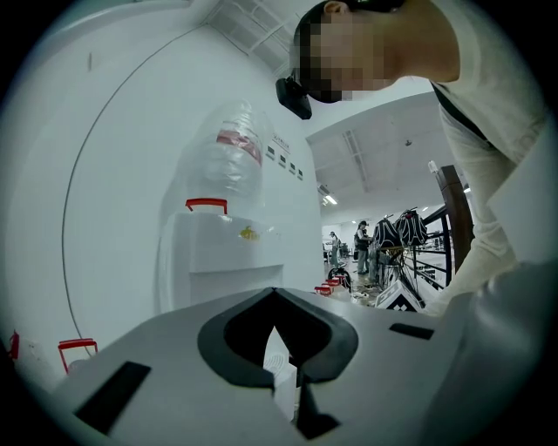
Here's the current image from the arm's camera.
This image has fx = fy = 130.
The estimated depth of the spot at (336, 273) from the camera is 225.6 centimeters.
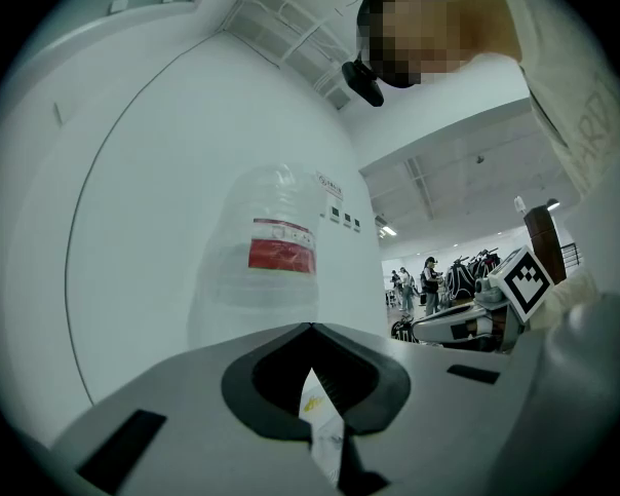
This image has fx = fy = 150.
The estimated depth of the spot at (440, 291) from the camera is 305.8 centimeters.
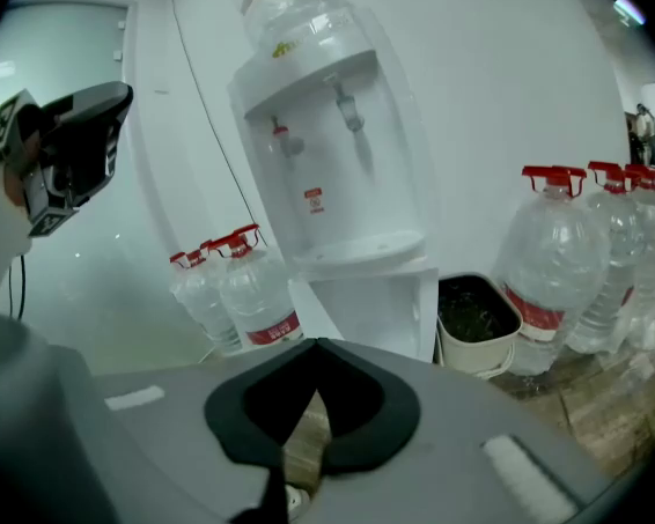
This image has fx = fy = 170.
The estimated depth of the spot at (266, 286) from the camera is 47.3 centimeters.
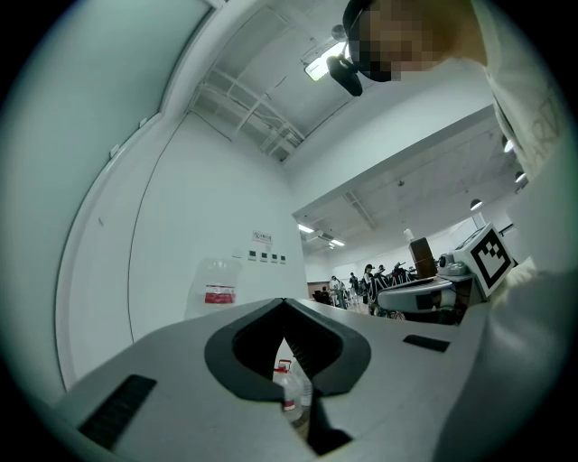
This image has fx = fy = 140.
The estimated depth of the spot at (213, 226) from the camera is 105.0 centimeters.
